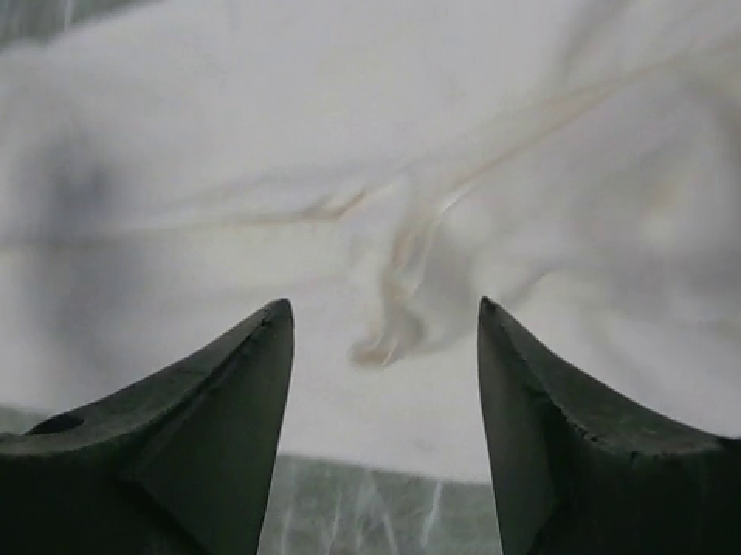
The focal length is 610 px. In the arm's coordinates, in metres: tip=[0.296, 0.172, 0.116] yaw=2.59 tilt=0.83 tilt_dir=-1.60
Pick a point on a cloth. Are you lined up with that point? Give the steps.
Cloth: at (583, 98)
Going straight down, the gripper lands at: (523, 245)
Offset right in the picture ≈ 0.021 m
Offset up in the picture ≈ 0.056 m
Picture right, in the arm's axes = (cos(yaw), sin(yaw)) = (cos(2.59), sin(2.59)) = (-0.852, 0.524)
Picture up, in the arm's axes = (-sin(yaw), cos(yaw)) = (-0.524, -0.852)
Move = offset right × picture right + offset up × picture up = 0.021 × (-0.852, 0.524) + 0.056 × (-0.524, -0.852) = (-0.047, -0.037) m
Target = tip + move = (0.296, 0.172) + (-0.047, -0.037) = (0.249, 0.135) m
Length of the move = √((-0.047)² + (-0.037)²) = 0.060 m
Lined up (within 0.02 m)? 0.060 ≥ 0.02, so no
